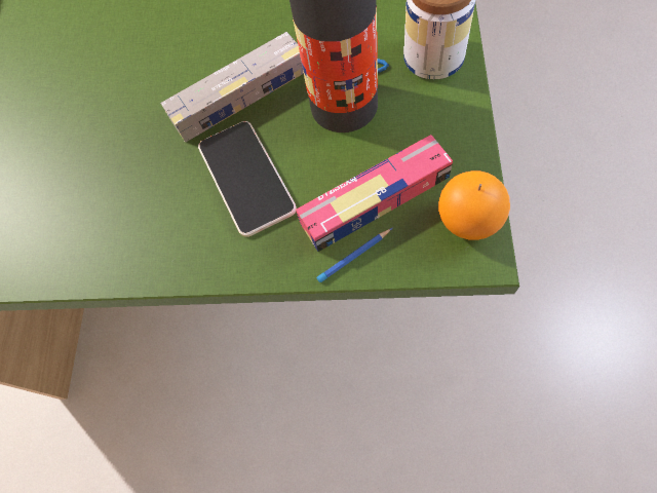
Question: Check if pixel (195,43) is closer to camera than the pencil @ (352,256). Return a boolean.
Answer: false

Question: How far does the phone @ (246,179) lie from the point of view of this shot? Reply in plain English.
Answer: Estimated at 65.9 cm.

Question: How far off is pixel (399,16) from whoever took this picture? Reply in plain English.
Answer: I'd say 75.3 cm.

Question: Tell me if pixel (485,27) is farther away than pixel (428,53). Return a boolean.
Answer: true

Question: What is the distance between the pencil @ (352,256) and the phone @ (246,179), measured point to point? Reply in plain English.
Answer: Straight line: 16.7 cm.

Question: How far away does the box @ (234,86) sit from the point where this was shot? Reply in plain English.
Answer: Approximately 68.1 cm.

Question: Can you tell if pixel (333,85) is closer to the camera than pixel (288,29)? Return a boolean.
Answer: true

